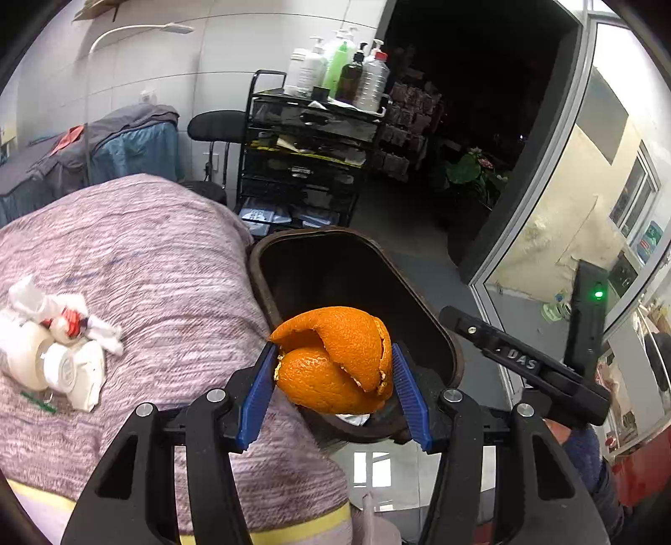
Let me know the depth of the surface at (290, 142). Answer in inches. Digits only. 23
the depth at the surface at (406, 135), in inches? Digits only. 94
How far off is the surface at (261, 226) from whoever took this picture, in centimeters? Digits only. 69
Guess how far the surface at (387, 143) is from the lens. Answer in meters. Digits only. 2.48
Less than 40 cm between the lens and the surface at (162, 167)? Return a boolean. false
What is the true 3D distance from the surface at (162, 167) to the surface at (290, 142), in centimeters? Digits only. 61
